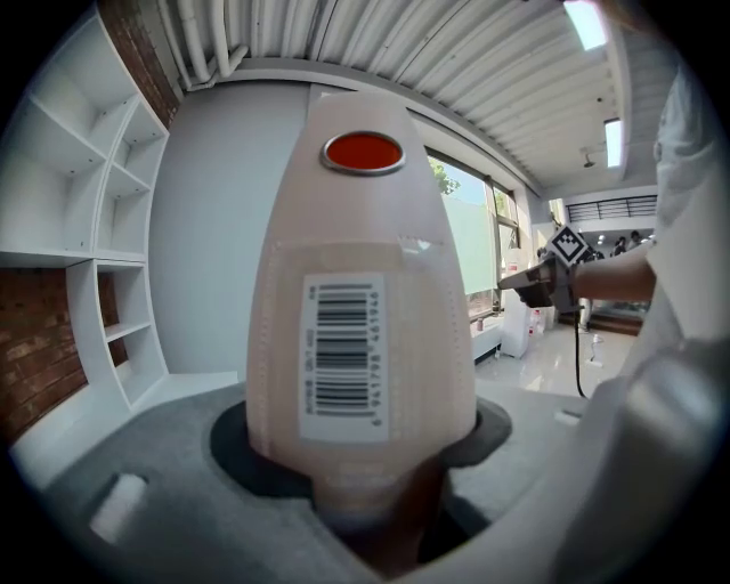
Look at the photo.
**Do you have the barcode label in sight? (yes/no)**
Yes.

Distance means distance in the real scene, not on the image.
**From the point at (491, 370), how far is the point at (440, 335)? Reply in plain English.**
Approximately 230.1 cm.

